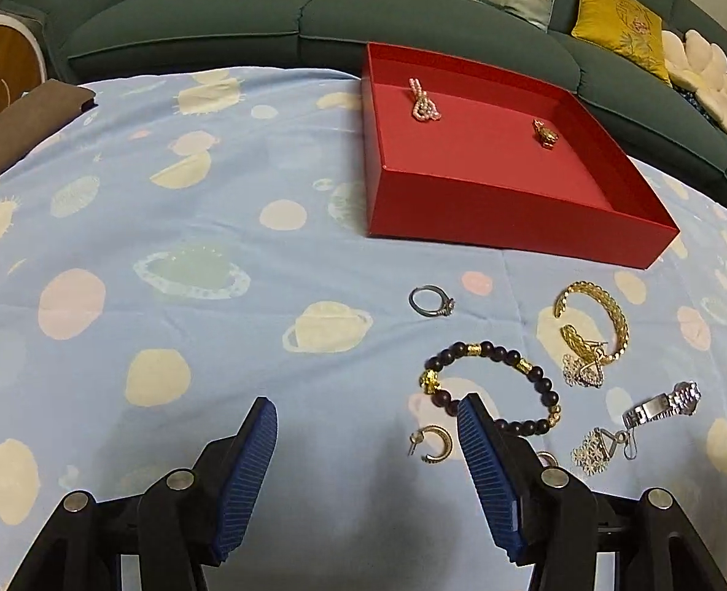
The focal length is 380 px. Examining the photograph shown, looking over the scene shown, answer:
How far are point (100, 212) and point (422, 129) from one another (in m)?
0.271

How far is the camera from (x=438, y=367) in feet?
0.589

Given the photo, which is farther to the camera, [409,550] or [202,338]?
[202,338]

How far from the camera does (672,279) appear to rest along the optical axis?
257 mm

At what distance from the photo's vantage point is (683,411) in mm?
180

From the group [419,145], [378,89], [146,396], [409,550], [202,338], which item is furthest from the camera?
[378,89]

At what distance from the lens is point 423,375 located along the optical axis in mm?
178

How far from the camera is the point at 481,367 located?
18.7 cm

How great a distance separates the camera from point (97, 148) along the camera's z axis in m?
0.260

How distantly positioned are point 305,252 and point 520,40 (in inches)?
35.97

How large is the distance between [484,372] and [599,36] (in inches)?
53.17

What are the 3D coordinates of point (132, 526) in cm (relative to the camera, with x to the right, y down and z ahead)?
(-5.2, 5.0, 6.1)

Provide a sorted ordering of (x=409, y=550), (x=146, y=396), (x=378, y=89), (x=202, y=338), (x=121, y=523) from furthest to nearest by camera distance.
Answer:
(x=378, y=89) → (x=202, y=338) → (x=146, y=396) → (x=409, y=550) → (x=121, y=523)

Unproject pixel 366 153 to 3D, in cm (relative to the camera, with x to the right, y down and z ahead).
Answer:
(0.2, -10.2, 26.1)

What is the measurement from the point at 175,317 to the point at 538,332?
0.656ft

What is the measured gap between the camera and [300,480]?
144mm

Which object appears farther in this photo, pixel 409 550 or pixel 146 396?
pixel 146 396

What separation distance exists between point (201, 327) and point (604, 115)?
1.047 m

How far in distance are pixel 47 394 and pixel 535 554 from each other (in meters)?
0.215

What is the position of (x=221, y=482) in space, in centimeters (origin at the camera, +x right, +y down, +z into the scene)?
(-3.2, 4.2, 7.4)

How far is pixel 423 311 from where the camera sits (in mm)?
200

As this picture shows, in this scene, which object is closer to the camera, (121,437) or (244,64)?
(121,437)

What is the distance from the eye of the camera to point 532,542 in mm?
60
